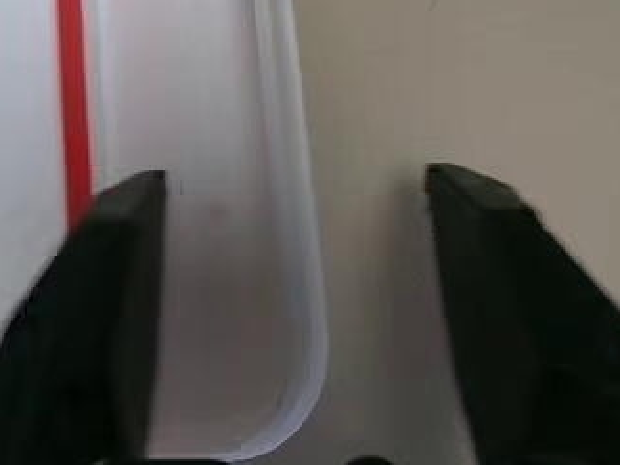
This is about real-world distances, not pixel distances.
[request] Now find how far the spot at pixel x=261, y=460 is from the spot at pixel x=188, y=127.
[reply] 2.4 in.
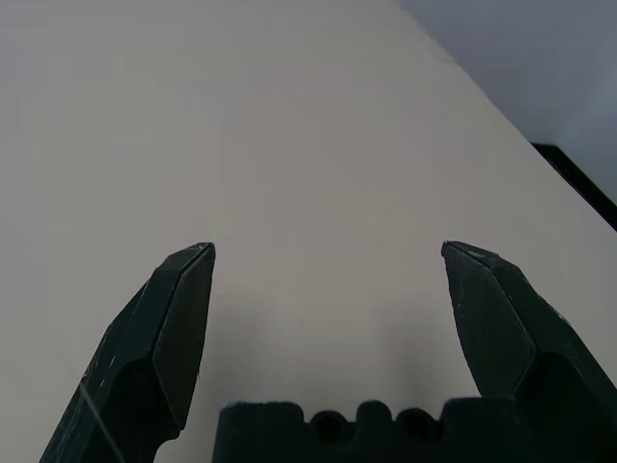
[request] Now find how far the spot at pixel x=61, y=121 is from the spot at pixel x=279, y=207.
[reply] 5.4 in.
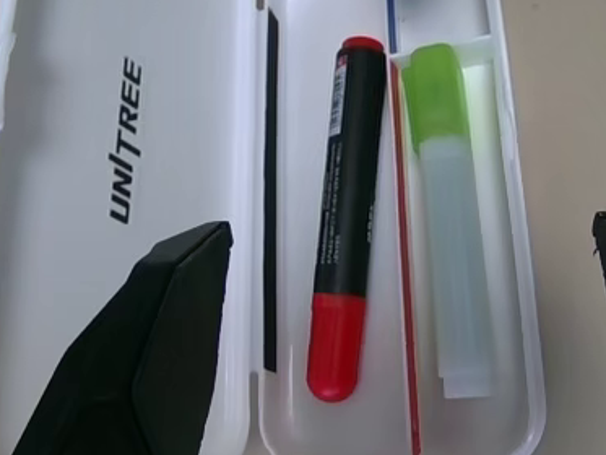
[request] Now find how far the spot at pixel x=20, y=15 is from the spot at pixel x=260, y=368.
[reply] 4.9 in.
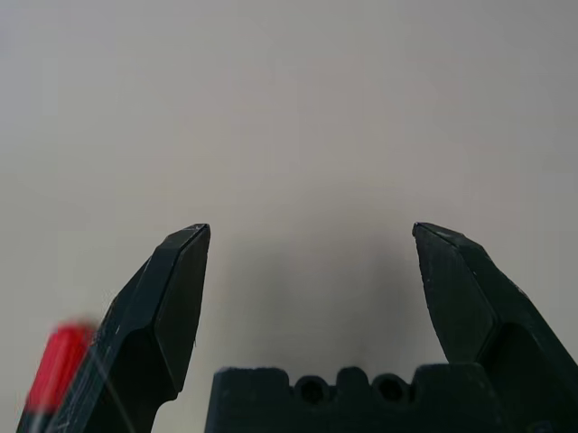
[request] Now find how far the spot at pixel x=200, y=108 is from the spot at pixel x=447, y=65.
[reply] 7.1 in.
